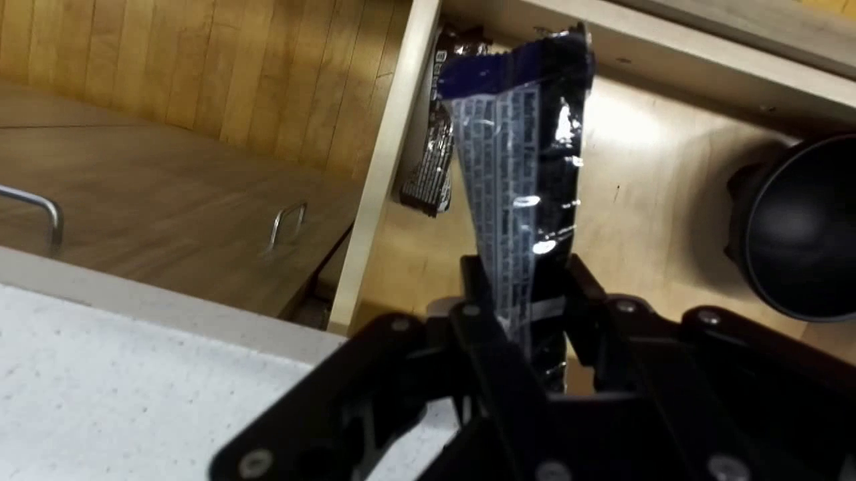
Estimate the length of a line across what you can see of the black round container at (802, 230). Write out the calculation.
Real size ≈ 10.9 cm
Edge pixels: (792, 147), (792, 317)
Size in pixels = 317 - 147 = 170 px
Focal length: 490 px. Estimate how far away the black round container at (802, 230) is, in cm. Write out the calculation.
Distance = focal length * real size / size in pixels = 490 * 10.9 / 170 = 31.4 cm
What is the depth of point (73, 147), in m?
0.612
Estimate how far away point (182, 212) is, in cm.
48.4
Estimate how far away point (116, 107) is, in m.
1.052
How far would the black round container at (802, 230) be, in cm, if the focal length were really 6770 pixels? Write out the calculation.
Distance = focal length * real size / size in pixels = 6770 * 10.9 / 170 = 434.1 cm
